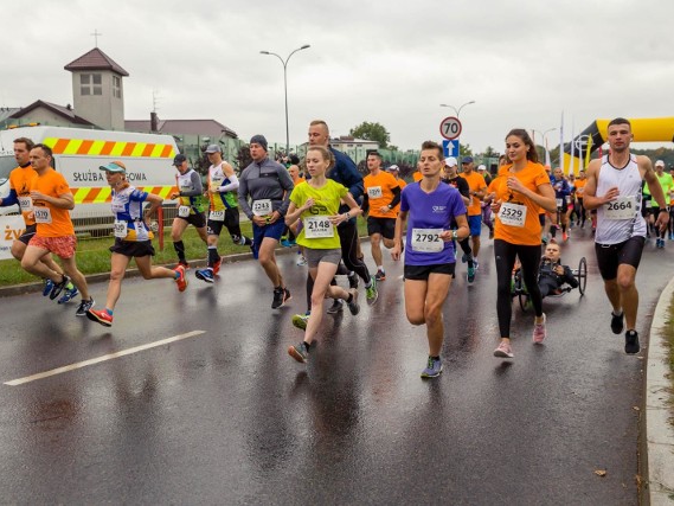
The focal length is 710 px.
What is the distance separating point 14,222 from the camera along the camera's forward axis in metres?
10.6

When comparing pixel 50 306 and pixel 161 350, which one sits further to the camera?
pixel 50 306

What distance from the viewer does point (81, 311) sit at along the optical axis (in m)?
8.30

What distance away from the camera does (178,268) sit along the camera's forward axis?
948 centimetres

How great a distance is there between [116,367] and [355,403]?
7.16 feet

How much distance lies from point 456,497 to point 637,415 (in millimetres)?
1872

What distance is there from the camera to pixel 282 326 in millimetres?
7656

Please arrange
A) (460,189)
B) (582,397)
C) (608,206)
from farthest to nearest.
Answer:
(460,189) → (608,206) → (582,397)

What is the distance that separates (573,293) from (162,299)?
5.62m

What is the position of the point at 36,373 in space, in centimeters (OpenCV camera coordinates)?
(-242, 97, 577)

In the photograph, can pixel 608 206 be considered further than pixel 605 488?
Yes

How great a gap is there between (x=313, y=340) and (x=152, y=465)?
281cm

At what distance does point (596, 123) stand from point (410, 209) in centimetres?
2964

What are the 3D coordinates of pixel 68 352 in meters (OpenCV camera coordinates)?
(-2.43, 0.90, 6.48)

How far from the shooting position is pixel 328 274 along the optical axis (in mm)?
6269

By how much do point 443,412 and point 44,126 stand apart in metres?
14.7

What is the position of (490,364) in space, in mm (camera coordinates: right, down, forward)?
(1313, 949, 6034)

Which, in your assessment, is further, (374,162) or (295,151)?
(295,151)

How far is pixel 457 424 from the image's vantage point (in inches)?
179

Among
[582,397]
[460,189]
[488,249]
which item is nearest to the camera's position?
[582,397]

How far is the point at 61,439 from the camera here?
432cm

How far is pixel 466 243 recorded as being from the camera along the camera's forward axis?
1069 centimetres

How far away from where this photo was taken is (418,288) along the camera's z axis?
5.53m
